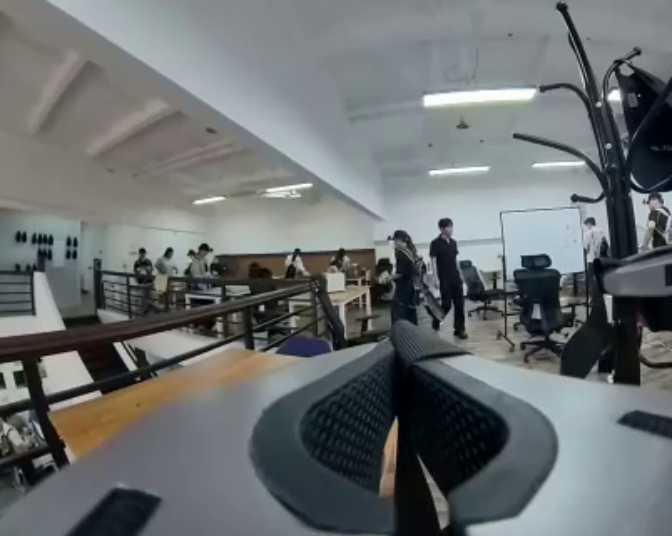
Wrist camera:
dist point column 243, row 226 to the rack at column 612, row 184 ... 6.23 meters
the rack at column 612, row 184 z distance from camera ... 0.27 meters
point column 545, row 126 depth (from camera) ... 3.01 meters
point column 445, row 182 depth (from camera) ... 5.08 meters
